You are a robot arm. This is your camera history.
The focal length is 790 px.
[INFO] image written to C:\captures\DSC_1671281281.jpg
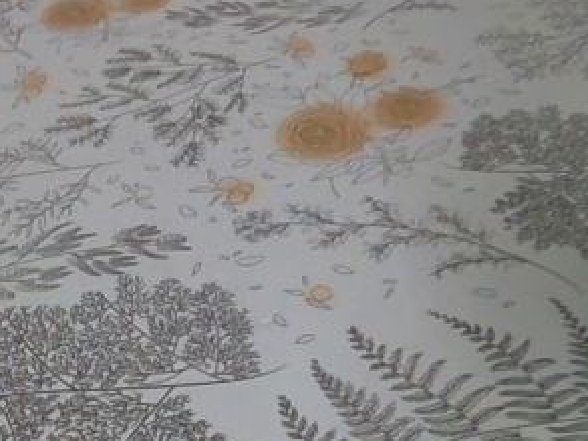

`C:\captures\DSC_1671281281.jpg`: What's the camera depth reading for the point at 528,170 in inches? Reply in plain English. From the lens, the point at 528,170 is about 13.4in away.
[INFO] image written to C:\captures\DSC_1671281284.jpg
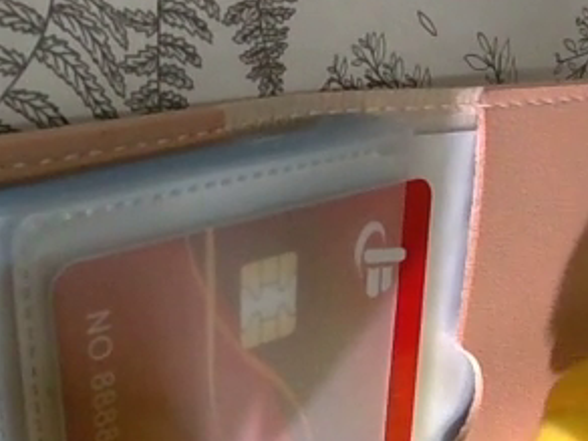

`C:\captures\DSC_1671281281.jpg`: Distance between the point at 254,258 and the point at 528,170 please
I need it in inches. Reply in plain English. The real-world distance between the point at 254,258 and the point at 528,170 is approximately 4.8in.
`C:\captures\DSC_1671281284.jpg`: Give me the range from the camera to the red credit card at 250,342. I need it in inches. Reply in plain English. By my estimate, the red credit card at 250,342 is 3.6in from the camera.
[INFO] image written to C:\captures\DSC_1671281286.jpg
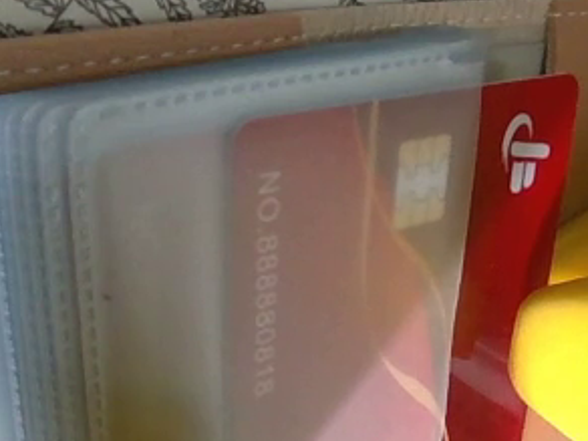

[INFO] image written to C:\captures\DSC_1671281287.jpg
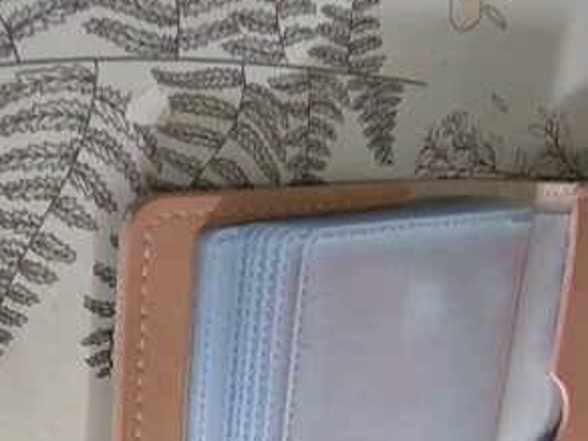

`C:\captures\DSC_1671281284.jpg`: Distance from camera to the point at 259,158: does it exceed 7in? No.
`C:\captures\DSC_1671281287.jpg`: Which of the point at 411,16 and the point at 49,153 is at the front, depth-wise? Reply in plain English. Of the point at 411,16 and the point at 49,153, the lower depth value goes to the point at 49,153.
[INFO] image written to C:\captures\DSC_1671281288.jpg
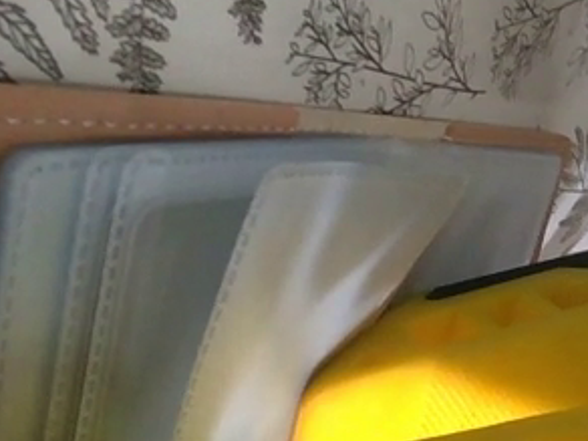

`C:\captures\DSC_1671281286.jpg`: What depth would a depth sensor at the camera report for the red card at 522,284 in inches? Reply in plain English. The distance between the lens and the red card at 522,284 is 4.4in.
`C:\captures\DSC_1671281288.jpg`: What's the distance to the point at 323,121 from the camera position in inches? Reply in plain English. By my estimate, the point at 323,121 is 4.5in from the camera.
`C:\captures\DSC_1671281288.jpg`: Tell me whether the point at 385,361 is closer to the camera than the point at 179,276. No.
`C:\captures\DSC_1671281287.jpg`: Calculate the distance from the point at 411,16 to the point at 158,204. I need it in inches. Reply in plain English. The distance of the point at 411,16 from the point at 158,204 is about 2.4in.
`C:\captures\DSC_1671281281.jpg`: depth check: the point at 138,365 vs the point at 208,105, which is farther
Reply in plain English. When the point at 138,365 and the point at 208,105 are compared by camera distance, the farther is the point at 208,105.
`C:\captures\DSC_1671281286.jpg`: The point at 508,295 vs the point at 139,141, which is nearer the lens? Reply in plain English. Weighing the point at 508,295 against the point at 139,141 for camera distance, the nearer is the point at 139,141.
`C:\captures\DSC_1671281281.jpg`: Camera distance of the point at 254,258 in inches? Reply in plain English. The camera is separated from the point at 254,258 by 12.2in.
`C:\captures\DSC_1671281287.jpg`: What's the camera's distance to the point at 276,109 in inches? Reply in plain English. The camera is separated from the point at 276,109 by 5.2in.
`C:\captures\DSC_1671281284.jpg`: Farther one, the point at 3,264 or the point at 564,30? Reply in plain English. Between the point at 564,30 and the point at 3,264, the one that lies farther from the camera is the point at 564,30.
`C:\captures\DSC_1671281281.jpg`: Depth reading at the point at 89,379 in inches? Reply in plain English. Measured from the camera, the point at 89,379 is 10.7in away.
